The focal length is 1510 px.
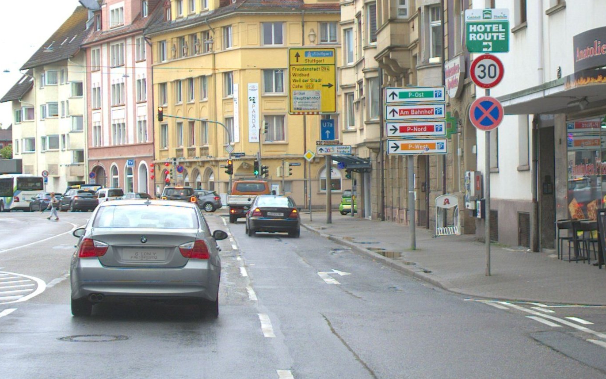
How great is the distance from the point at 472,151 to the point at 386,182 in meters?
23.3

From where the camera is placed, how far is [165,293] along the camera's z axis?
16628 millimetres

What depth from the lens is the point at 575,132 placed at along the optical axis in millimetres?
31138

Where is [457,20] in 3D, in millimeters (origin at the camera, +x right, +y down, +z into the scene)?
(4785, -5188, 47077)

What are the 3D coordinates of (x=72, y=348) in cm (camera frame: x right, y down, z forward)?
(-215, 147, 1403)

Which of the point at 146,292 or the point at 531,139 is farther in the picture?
the point at 531,139

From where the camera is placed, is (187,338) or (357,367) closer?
(357,367)

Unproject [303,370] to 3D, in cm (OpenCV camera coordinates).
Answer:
(0, 150, 1261)

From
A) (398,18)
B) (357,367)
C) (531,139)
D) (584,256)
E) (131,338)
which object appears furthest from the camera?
(398,18)

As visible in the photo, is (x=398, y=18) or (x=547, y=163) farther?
(x=398, y=18)

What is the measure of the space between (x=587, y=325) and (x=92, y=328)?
5.66m

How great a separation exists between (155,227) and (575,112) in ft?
53.3

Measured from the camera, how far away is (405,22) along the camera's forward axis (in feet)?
182

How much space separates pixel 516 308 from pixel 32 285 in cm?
778

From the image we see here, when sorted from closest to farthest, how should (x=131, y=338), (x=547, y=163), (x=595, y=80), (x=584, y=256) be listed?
(x=131, y=338) → (x=595, y=80) → (x=584, y=256) → (x=547, y=163)

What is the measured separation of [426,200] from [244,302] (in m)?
37.3

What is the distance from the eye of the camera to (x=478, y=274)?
1036 inches

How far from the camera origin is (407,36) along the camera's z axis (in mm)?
55519

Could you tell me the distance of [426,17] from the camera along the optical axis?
54.5 meters

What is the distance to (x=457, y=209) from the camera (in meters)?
46.9

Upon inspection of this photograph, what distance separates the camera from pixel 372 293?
74.6ft

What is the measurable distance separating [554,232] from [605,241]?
463 cm

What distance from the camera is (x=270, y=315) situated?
59.3 ft
